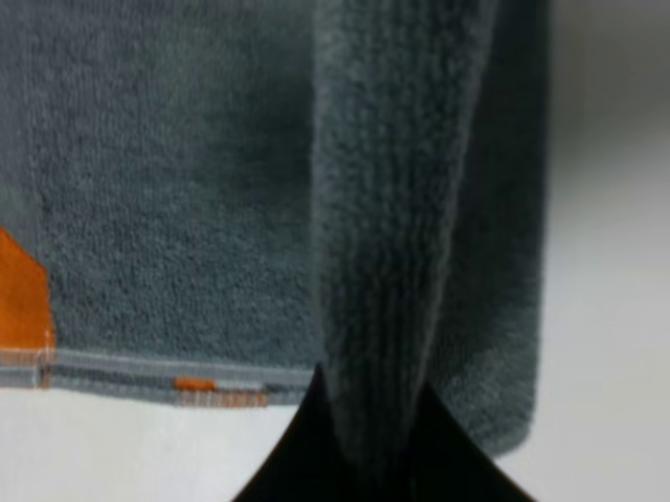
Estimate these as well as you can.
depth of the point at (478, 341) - 21.5 cm
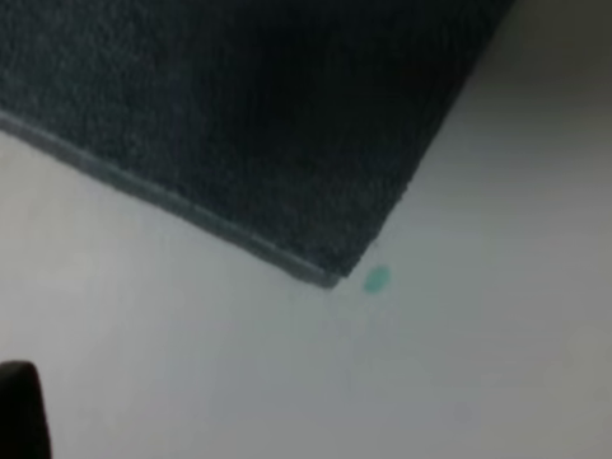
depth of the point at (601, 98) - 21.0 cm
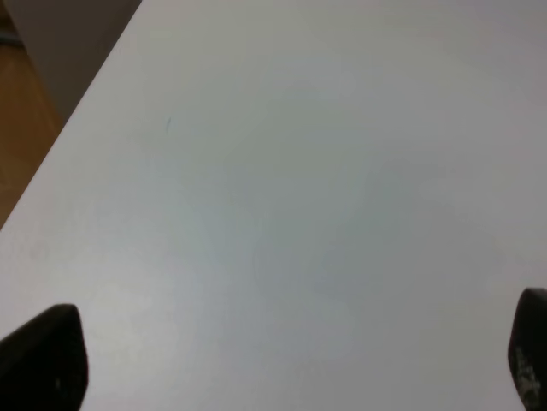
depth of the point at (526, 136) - 46.4 cm
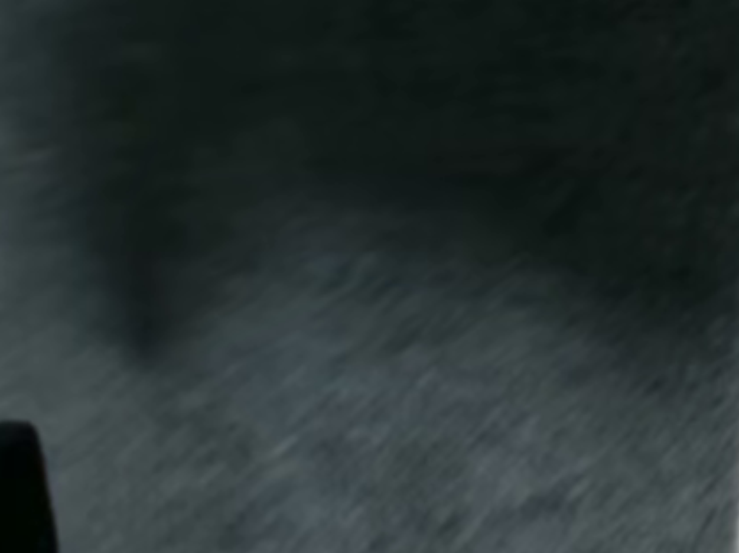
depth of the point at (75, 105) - 15.6 cm
